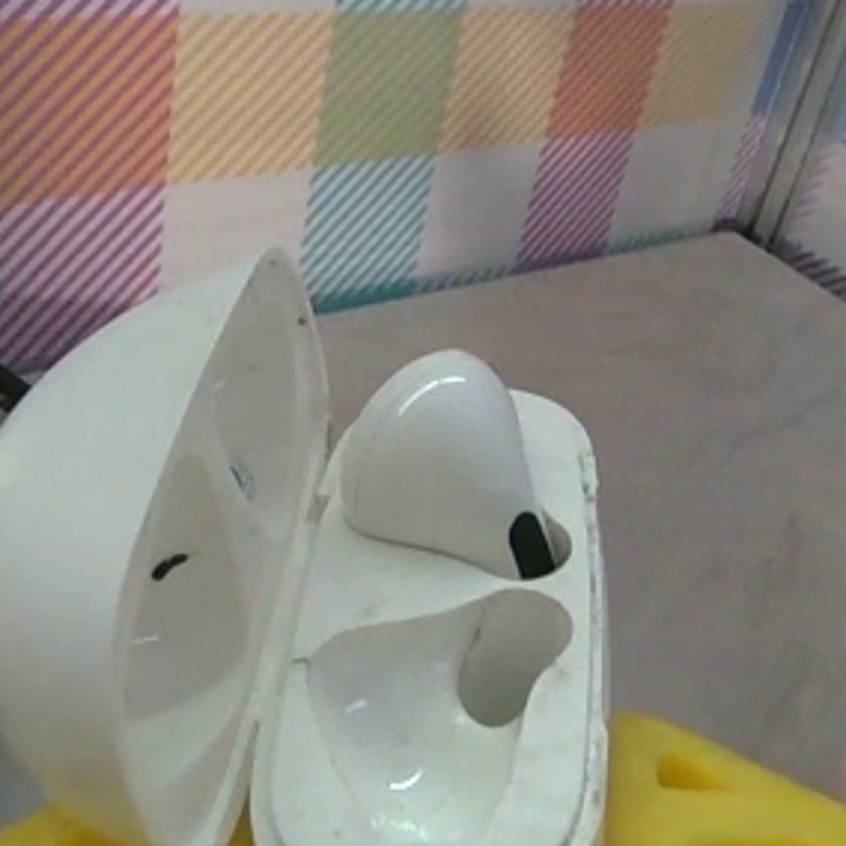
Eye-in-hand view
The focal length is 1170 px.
**Question:** From this photo, how wide is the seated earbud? Answer in a sentence.
**Answer:** The seated earbud is approximately 1.3cm in width.

**Question:** Work out how far the charging case at [189, 644] is from the seated earbud at [433, 454]. Answer in a sentence.
**Answer:** The seated earbud at [433, 454] lies at a distance from the charging case at [189, 644] of about 2.1cm.

